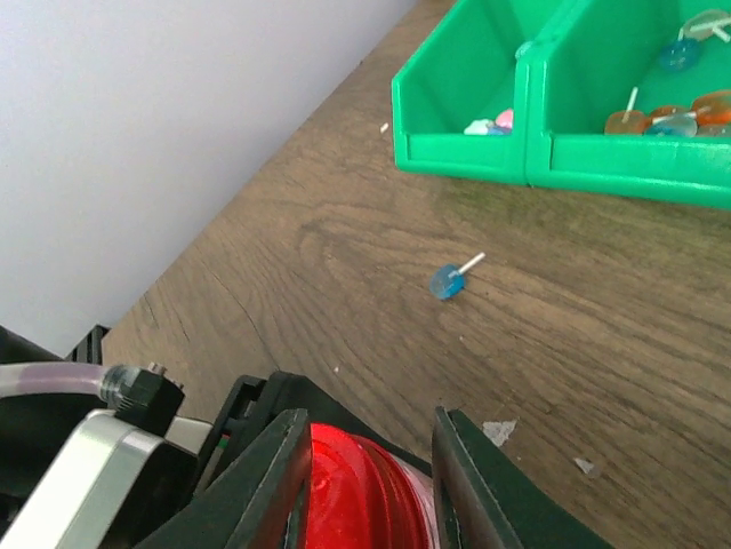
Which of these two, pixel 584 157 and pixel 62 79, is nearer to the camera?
pixel 584 157

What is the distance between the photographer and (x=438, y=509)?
0.091 metres

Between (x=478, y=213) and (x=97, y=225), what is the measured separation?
0.514m

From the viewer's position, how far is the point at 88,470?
0.114m

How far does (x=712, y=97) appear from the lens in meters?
0.241

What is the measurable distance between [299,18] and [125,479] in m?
0.660

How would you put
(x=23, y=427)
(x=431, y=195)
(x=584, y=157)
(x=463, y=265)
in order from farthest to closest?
1. (x=431, y=195)
2. (x=463, y=265)
3. (x=584, y=157)
4. (x=23, y=427)

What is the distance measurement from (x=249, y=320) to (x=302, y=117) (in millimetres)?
390

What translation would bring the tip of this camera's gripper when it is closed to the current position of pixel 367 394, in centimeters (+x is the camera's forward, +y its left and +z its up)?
(18.3, -0.1, -4.0)

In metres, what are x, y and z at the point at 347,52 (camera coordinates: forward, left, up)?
(0.679, 0.024, 0.340)

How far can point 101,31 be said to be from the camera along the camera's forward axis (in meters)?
0.520

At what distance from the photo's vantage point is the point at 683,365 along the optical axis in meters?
0.187

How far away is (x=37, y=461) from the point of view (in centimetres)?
17.5

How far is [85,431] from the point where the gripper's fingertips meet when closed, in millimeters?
82

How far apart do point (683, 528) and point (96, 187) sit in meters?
0.651

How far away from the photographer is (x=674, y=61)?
0.907ft

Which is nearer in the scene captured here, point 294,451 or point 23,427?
point 294,451

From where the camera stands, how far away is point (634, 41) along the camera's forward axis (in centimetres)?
27.2

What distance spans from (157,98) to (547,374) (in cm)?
57.4

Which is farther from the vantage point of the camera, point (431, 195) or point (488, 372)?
point (431, 195)

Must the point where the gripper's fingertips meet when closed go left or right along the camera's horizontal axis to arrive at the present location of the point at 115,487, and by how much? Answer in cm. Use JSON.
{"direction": "left", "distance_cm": 6.5}

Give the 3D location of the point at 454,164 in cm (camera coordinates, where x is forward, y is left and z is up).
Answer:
(30.6, -6.2, 7.6)

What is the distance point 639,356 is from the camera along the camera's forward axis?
20.0 cm

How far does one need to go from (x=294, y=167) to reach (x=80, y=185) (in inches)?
10.85

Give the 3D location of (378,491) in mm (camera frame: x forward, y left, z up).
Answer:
(99, -3, -48)

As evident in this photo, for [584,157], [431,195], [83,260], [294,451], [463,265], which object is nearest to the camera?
[294,451]

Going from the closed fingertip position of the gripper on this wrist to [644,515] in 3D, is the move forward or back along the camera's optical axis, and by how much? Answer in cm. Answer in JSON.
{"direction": "forward", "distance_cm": 7.2}
